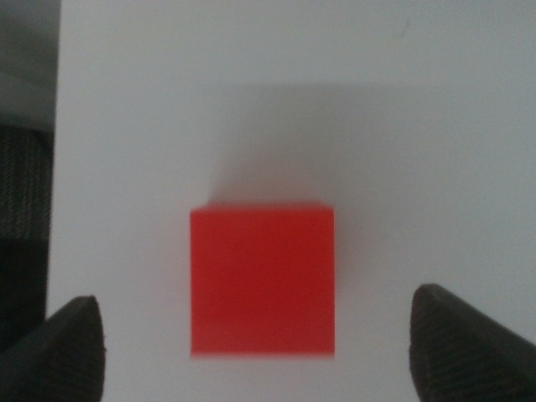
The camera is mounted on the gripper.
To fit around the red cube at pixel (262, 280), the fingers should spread 4.9 cm.
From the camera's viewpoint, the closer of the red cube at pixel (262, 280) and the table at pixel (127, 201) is the red cube.
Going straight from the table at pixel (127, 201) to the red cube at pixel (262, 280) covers 9.0 cm.
